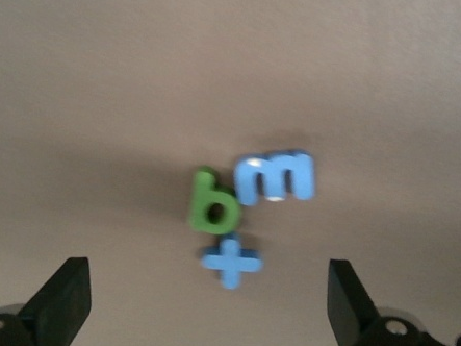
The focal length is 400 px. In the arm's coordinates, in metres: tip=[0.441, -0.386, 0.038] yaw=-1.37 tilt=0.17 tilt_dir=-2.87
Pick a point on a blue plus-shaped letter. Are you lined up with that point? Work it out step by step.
Blue plus-shaped letter: pixel (229, 260)
Where the gripper would land: (212, 235)
Error right in the picture ≈ 0.008 m
Error up in the picture ≈ -0.015 m
Picture right, in the arm's axes = (cos(yaw), sin(yaw)) = (cos(-1.37), sin(-1.37)) = (0.199, -0.980)
Picture up, in the arm's axes = (-sin(yaw), cos(yaw)) = (0.980, 0.199)
Move = error right × picture right + error up × picture up = 0.008 × (0.199, -0.980) + (-0.015) × (0.980, 0.199) = (-0.013, -0.011) m
New position = tip + move = (0.441, -0.386) + (-0.013, -0.011) = (0.428, -0.397) m
Distance to move = √((-0.013)² + (-0.011)²) = 0.017 m
Lined up (within 0.02 m)? 0.017 < 0.02, so yes
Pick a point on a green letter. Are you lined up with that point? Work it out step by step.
Green letter: pixel (215, 208)
Where the gripper would land: (212, 235)
Error right in the picture ≈ 0.002 m
Error up in the picture ≈ 0.011 m
Picture right, in the arm's axes = (cos(yaw), sin(yaw)) = (cos(-1.37), sin(-1.37)) = (0.199, -0.980)
Picture up, in the arm's axes = (-sin(yaw), cos(yaw)) = (0.980, 0.199)
Move = error right × picture right + error up × picture up = 0.002 × (0.199, -0.980) + 0.011 × (0.980, 0.199) = (0.011, 0.000) m
New position = tip + move = (0.441, -0.386) + (0.011, 0.000) = (0.452, -0.386) m
Distance to move = √(0.011² + 0.000²) = 0.011 m
Lined up (within 0.02 m)? 0.011 < 0.02, so yes
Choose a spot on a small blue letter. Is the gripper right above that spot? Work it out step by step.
Small blue letter: pixel (274, 166)
Where the gripper would land: (212, 235)
Error right in the picture ≈ 0.031 m
Error up in the picture ≈ 0.036 m
Picture right, in the arm's axes = (cos(yaw), sin(yaw)) = (cos(-1.37), sin(-1.37)) = (0.199, -0.980)
Picture up, in the arm's axes = (-sin(yaw), cos(yaw)) = (0.980, 0.199)
Move = error right × picture right + error up × picture up = 0.031 × (0.199, -0.980) + 0.036 × (0.980, 0.199) = (0.041, -0.023) m
New position = tip + move = (0.441, -0.386) + (0.041, -0.023) = (0.482, -0.409) m
Distance to move = √(0.041² + (-0.023)²) = 0.047 m
Lined up (within 0.02 m)? 0.047 ≥ 0.02, so no
